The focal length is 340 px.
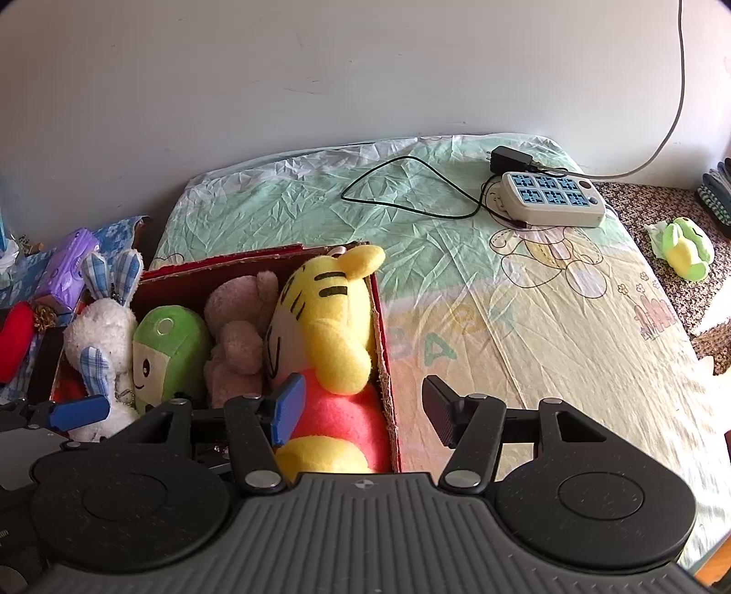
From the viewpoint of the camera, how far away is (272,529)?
0.143ft

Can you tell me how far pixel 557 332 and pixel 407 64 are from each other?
497 mm

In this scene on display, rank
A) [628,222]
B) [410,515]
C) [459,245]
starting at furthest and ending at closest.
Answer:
[628,222]
[459,245]
[410,515]

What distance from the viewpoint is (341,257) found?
0.23 m

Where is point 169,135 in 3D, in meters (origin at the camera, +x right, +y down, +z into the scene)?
(-0.383, -0.317, 0.531)

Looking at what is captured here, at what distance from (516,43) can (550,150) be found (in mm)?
230

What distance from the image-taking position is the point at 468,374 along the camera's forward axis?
1.096 ft

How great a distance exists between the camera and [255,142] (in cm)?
58.5

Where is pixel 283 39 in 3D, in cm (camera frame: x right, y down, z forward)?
(-13.6, -42.8, 43.6)

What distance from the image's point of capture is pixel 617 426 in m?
0.27

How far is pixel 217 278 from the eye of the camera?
0.895 ft

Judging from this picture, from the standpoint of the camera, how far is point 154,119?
0.50 meters

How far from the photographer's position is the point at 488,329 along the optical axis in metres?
0.36

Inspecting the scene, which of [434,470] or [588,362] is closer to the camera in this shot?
[434,470]

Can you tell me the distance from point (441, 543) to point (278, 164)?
2.083ft

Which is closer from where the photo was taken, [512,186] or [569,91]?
[512,186]

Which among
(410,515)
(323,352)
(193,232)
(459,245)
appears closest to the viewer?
(410,515)

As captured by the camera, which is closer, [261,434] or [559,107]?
[261,434]

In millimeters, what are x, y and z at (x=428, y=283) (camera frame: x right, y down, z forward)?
(76, -16, 407)

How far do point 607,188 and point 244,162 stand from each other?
0.89 metres

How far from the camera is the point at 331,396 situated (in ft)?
0.63

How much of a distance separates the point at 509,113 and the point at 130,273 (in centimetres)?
69.9

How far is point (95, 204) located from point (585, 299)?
983 mm
